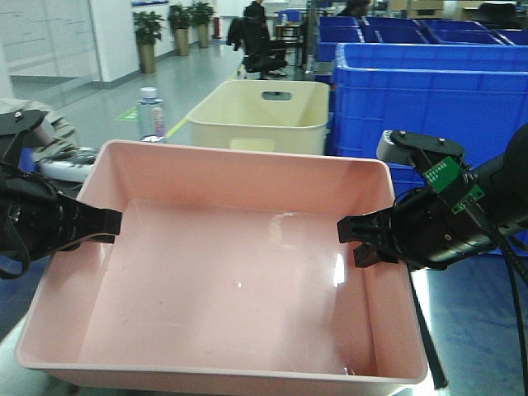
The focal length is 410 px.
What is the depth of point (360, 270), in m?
0.481
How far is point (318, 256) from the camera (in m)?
0.491
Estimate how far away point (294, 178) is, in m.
0.486
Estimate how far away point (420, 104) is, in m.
0.656
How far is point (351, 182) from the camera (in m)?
0.486
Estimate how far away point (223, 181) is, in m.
0.495
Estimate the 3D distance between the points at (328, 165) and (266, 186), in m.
0.081
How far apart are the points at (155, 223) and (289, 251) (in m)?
0.169
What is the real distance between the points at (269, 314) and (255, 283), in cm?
4.0
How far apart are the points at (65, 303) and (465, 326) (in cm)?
52.9
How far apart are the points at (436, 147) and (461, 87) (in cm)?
31.0
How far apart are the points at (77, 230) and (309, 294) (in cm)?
25.2
